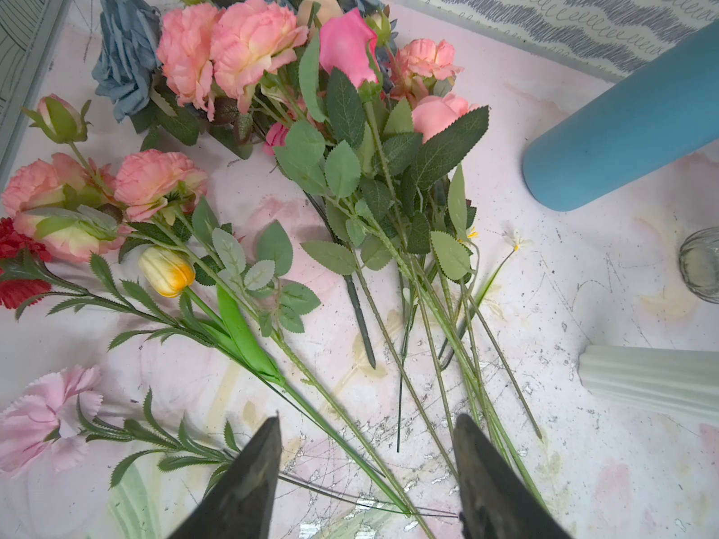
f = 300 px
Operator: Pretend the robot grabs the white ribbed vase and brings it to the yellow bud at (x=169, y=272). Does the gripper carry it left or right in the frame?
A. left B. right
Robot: A
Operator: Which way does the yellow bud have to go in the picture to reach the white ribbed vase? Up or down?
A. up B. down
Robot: B
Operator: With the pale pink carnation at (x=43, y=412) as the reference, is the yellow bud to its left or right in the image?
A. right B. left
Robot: A
